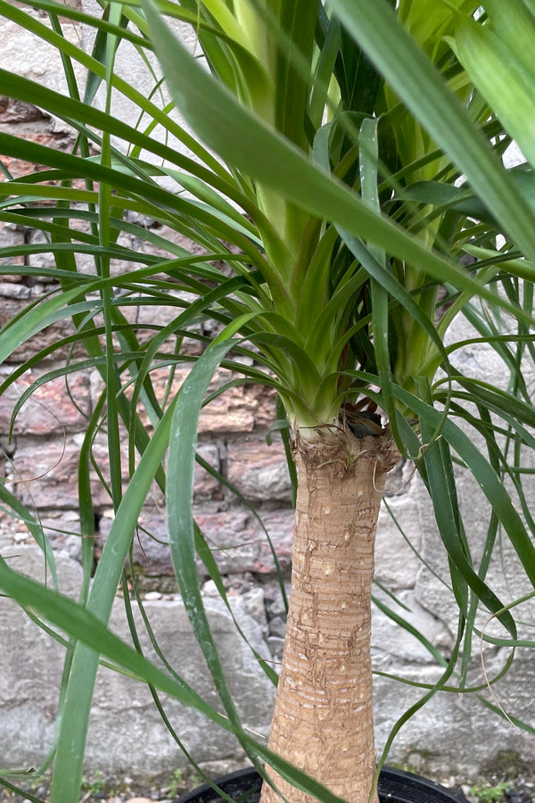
* **distance from camera to the stone block near (398, 545):** 994 mm
* **d(the weathered brick near (220, 538), the stone block near (398, 545)):** 189 mm
* **depth order pixel (360, 543) vs the weathered brick near (220, 538) - farther:** the weathered brick near (220, 538)
* **pixel (256, 400) depth estimate:** 1011 mm
